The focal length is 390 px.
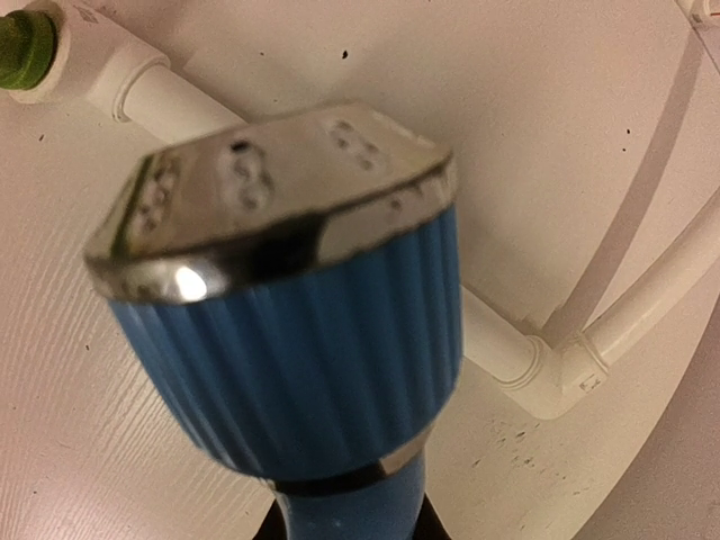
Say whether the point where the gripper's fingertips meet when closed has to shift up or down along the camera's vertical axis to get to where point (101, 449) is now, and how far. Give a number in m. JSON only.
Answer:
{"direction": "down", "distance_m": 0.041}

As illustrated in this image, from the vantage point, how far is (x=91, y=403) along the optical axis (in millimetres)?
155

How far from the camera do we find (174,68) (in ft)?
0.480

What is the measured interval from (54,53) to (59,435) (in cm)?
18.1

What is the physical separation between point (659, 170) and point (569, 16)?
0.418 feet

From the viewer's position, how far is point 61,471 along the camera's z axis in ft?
0.503

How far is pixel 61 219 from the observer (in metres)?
0.143

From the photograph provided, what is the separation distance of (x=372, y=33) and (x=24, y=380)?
9.79 inches

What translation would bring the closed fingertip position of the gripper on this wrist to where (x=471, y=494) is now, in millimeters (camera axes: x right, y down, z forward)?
(74, 90, 115)

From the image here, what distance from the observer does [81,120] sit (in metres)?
0.139

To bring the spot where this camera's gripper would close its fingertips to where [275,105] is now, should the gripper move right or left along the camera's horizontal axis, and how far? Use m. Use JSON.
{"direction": "left", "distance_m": 0.036}

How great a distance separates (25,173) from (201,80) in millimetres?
98

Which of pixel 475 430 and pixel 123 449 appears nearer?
pixel 123 449

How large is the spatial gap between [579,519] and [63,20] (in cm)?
44.1

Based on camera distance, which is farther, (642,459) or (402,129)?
(642,459)

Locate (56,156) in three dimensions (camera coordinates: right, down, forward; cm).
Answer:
(-13.7, -5.3, 13.8)

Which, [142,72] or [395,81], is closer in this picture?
[142,72]

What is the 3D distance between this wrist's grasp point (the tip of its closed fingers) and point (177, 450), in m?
0.122

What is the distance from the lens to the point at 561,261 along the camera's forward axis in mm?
201

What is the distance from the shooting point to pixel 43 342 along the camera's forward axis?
0.479 ft

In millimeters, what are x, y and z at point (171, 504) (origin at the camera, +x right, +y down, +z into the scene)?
(-98, 127, 169)

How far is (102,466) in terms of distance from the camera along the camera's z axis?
15.9 centimetres

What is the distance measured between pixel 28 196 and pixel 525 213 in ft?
0.827

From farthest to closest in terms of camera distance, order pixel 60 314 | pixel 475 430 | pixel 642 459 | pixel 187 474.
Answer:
pixel 642 459 > pixel 475 430 > pixel 187 474 > pixel 60 314

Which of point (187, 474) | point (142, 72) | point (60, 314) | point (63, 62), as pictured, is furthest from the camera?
point (187, 474)

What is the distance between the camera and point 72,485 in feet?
0.510

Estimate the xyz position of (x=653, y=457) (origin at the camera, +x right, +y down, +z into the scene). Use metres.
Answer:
(0.275, 0.170, 0.251)
